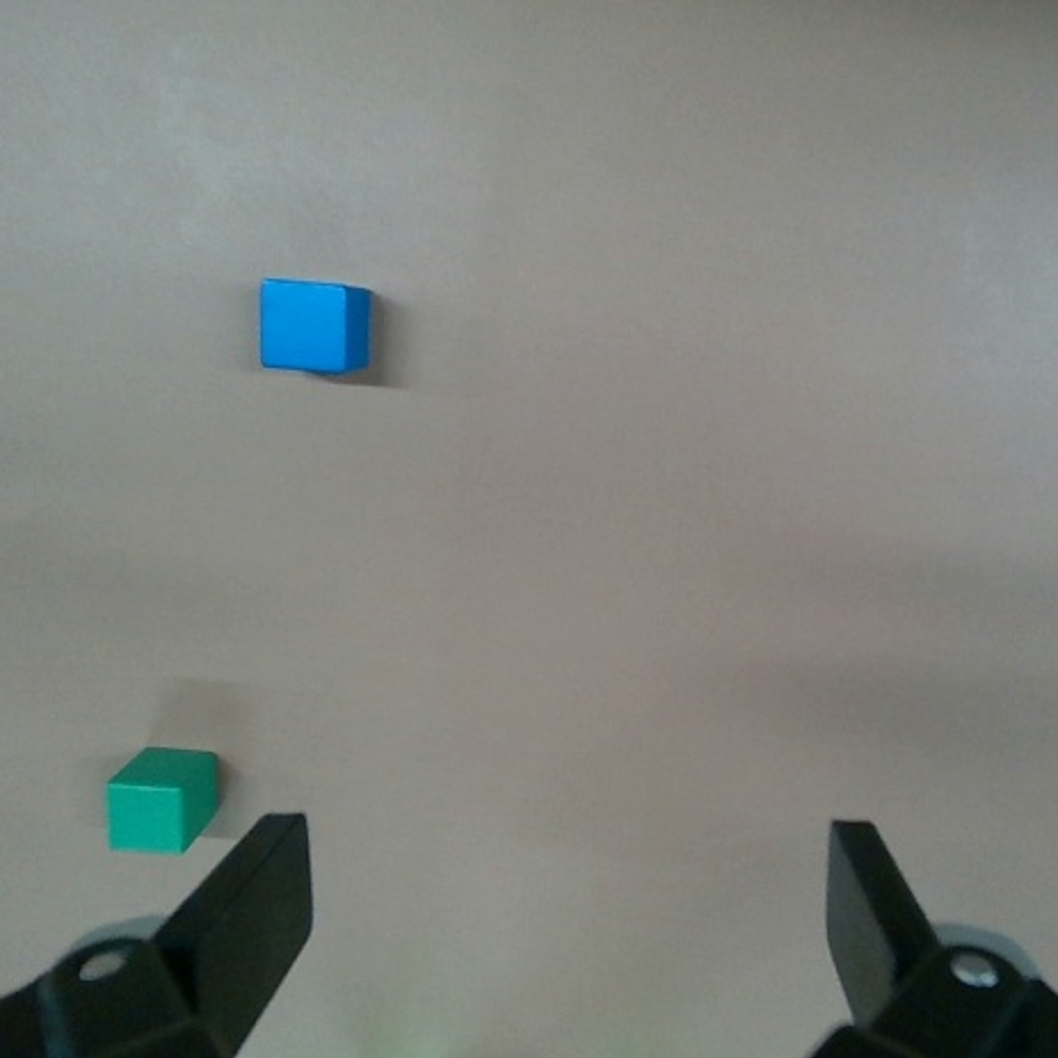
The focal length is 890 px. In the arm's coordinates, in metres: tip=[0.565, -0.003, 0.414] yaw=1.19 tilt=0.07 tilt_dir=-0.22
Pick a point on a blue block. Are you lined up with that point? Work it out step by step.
Blue block: at (314, 323)
Going straight down, the gripper lands at: (604, 493)
Gap right in the image ≈ -0.162 m
Gap up in the image ≈ 0.108 m
Image right, in the arm's axes = (cos(yaw), sin(yaw)) = (cos(1.19), sin(1.19)) = (0.372, 0.928)
Image up, in the arm's axes = (-sin(yaw), cos(yaw)) = (-0.928, 0.372)
Move = gap right × image right + gap up × image up = -0.162 × (0.372, 0.928) + 0.108 × (-0.928, 0.372) = (-0.160, -0.110) m
Target = tip + move = (0.565, -0.003) + (-0.160, -0.110) = (0.405, -0.113) m
Distance to move = √((-0.160)² + (-0.110)²) = 0.194 m
Lined up (within 0.02 m)? 0.194 ≥ 0.02, so no
